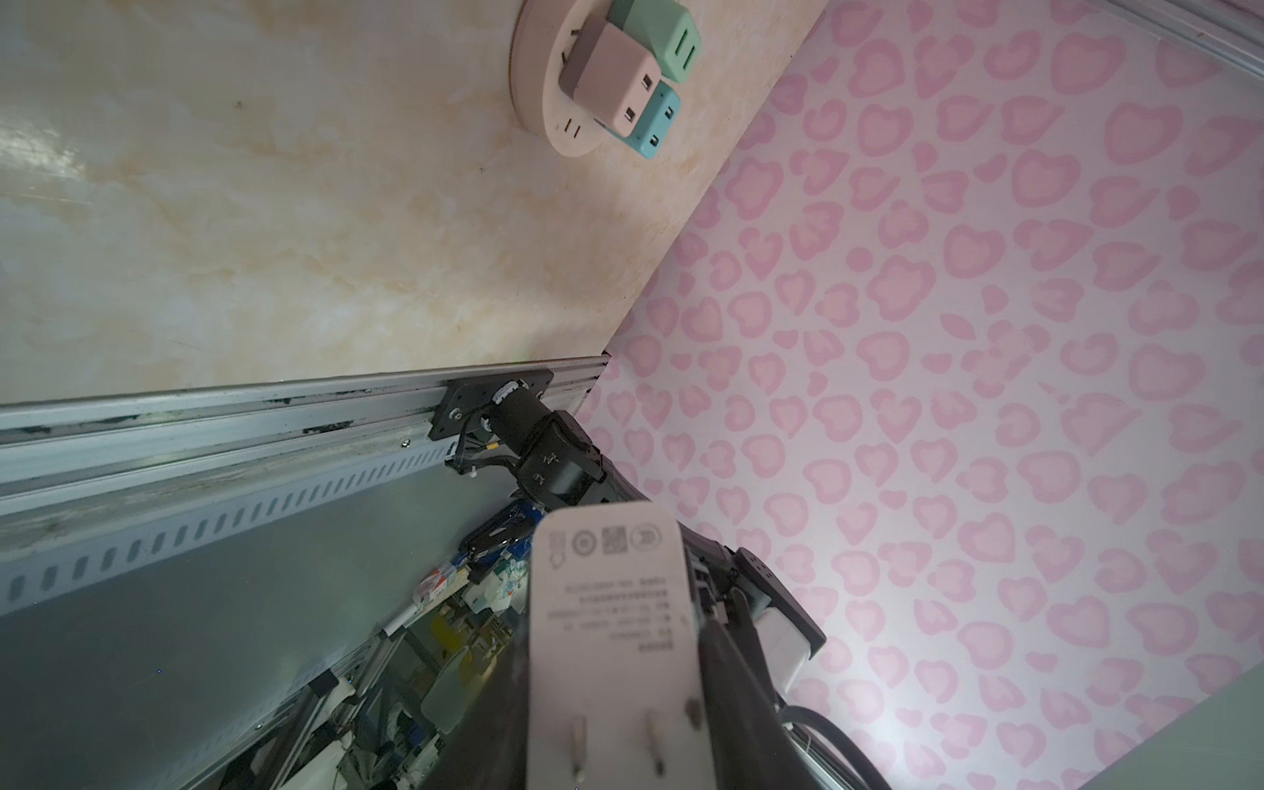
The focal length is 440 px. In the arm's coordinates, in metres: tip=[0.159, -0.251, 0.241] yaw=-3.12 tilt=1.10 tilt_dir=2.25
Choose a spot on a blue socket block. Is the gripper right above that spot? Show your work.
Blue socket block: pixel (660, 113)
Going straight down, the gripper lands at: (38, 89)
Gap right in the picture ≈ 0.233 m
Gap up in the picture ≈ -0.114 m
Picture right, in the arm's axes = (cos(yaw), sin(yaw)) = (cos(-3.12), sin(-3.12)) = (-1.000, -0.022)
Picture up, in the arm's axes = (-sin(yaw), cos(yaw)) = (0.022, -1.000)
Move = gap right × picture right + gap up × picture up = 0.233 × (-1.000, -0.022) + (-0.114) × (0.022, -1.000) = (-0.236, 0.109) m
Target = tip + move = (0.159, -0.251) + (-0.236, 0.109) = (-0.077, -0.142) m
Distance to move = √((-0.236)² + 0.109²) = 0.260 m
Lined up (within 0.02 m)? 0.260 ≥ 0.02, so no
